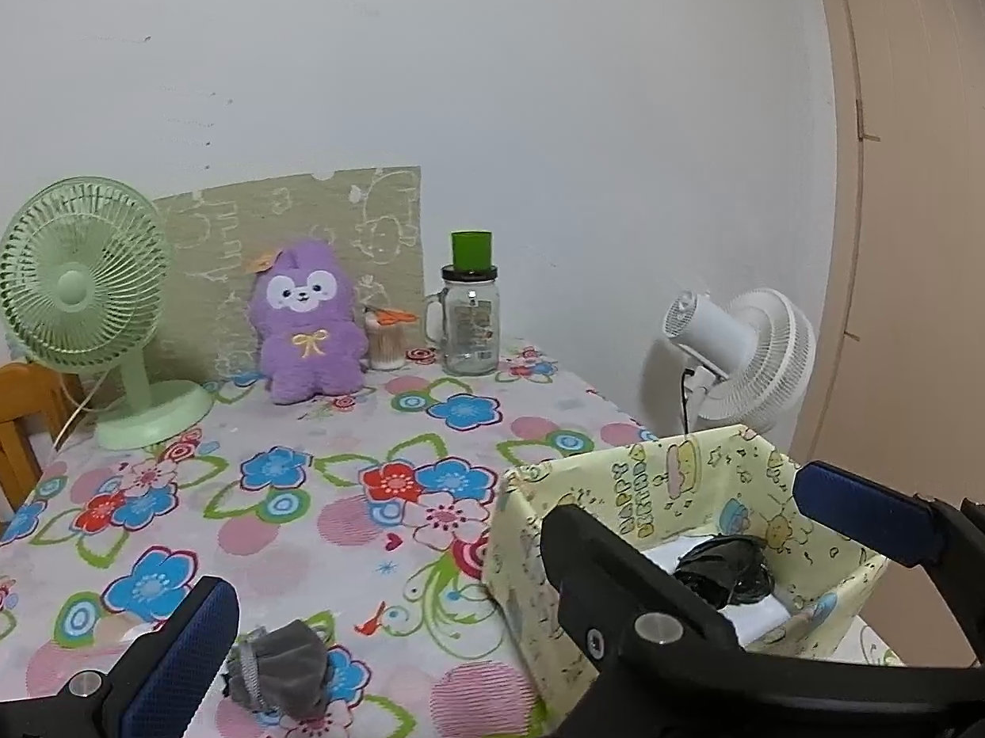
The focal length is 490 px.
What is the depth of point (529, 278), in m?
0.759
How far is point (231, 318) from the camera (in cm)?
65.8
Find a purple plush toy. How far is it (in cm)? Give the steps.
Location: (301, 305)
Edges: (257, 331), (353, 311)
Size in the image = sqrt((353 - 257)^2 + (331 - 311)^2) = 98 px
True size ≈ 12.7 cm
Distance from the camera = focal length * true size / size in the image = 490 * 12.7 / 98 = 63.5 cm
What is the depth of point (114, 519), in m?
0.390
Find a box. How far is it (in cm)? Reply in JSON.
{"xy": [719, 481], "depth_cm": 31.2}
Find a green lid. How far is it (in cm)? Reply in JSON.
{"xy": [472, 248], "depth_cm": 57.6}
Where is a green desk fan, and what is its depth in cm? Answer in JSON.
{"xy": [85, 255], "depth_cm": 36.3}
